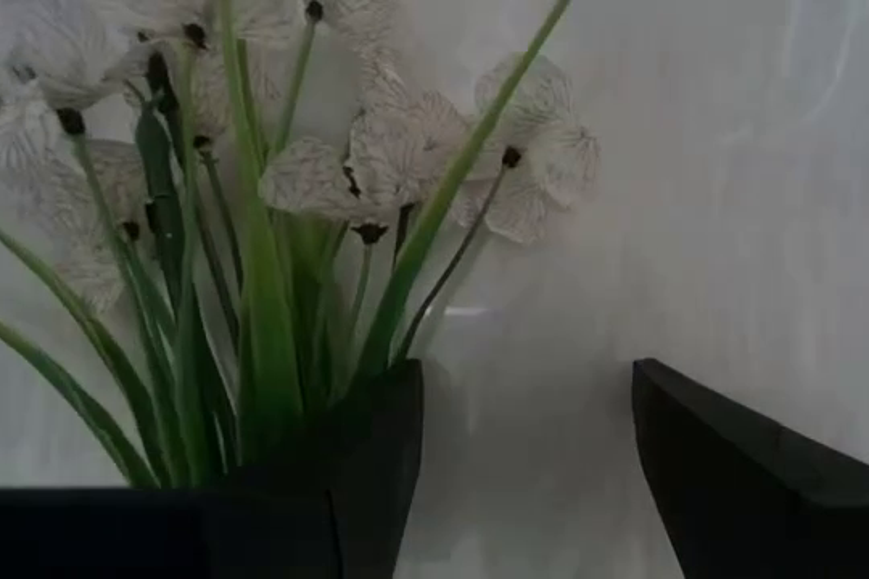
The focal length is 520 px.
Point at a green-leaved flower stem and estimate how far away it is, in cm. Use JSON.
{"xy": [435, 208], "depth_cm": 10.8}
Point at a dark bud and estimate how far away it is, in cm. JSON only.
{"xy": [70, 118], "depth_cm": 10.5}
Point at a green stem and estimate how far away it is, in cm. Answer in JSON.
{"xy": [478, 224], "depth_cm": 11.0}
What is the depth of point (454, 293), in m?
0.110
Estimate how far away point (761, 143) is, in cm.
10.3
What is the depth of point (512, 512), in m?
0.105
